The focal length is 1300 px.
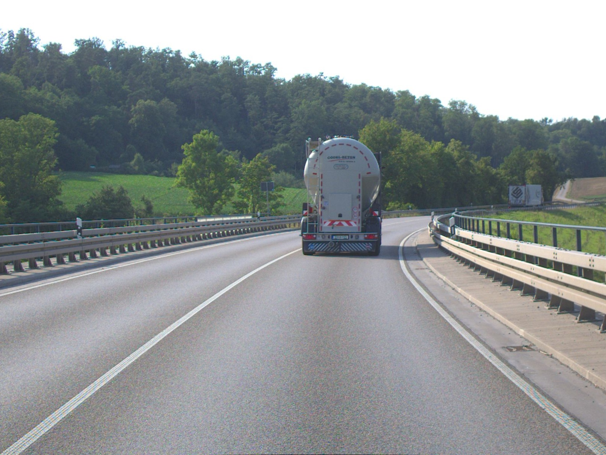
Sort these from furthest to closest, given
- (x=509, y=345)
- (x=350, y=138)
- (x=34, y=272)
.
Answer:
(x=350, y=138)
(x=34, y=272)
(x=509, y=345)

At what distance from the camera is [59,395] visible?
9.38 m

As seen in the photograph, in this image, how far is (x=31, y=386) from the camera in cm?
989

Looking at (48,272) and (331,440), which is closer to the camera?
(331,440)

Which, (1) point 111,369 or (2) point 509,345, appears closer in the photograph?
(1) point 111,369

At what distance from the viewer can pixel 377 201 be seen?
1656 inches

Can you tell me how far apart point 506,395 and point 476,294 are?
10420mm

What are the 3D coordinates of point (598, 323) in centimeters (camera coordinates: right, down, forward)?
(317, 102, 1390)

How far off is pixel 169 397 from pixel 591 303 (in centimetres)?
777

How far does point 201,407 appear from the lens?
912 cm

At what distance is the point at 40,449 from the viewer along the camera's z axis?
7468 mm

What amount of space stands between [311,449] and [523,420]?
1765 millimetres

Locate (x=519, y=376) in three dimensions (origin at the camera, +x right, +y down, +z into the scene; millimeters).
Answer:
(1784, 1218, 10692)

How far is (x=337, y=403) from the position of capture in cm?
917

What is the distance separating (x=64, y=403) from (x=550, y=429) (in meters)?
3.37

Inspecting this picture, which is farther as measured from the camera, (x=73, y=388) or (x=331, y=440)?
(x=73, y=388)

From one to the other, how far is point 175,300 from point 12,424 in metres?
10.5

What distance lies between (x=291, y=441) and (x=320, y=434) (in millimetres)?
257

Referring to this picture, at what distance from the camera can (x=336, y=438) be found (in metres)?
7.91

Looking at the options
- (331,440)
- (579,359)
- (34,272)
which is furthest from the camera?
(34,272)

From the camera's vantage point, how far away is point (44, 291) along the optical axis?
20.1m

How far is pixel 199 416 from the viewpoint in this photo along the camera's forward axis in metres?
8.57

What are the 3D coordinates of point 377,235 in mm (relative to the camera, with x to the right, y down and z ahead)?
(2323, 246, 40604)
